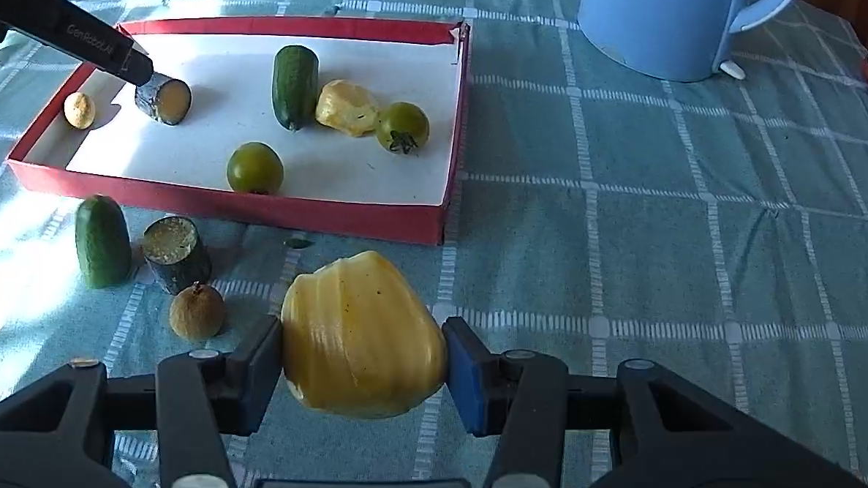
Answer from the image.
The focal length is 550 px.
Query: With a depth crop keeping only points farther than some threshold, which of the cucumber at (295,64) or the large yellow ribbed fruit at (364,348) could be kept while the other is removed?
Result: the cucumber
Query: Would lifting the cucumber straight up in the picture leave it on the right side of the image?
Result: no
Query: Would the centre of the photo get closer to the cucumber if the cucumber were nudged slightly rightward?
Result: yes
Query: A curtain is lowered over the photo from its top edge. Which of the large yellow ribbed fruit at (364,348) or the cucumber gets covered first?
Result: the cucumber
